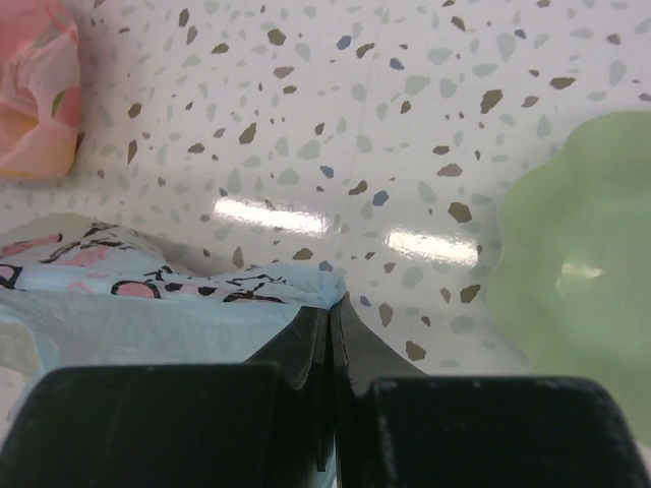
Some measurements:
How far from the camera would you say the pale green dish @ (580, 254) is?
Estimated at 32.0 centimeters.

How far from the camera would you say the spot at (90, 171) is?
Estimated at 43.9 centimeters.

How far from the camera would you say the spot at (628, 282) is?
Estimated at 31.1 centimeters.

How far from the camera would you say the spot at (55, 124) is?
Estimated at 36.9 centimeters.

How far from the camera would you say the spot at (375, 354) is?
Estimated at 8.5 centimeters.

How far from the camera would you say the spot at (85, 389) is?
Estimated at 3.3 centimeters.

